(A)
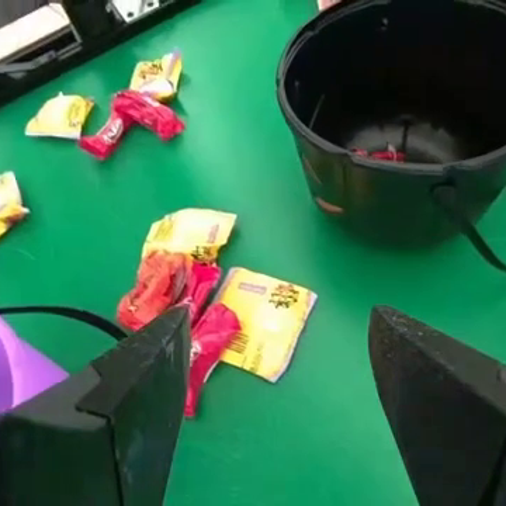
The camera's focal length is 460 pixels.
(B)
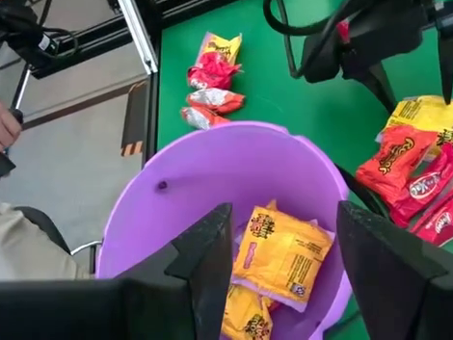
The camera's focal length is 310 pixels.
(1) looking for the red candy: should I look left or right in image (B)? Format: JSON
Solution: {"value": "right"}
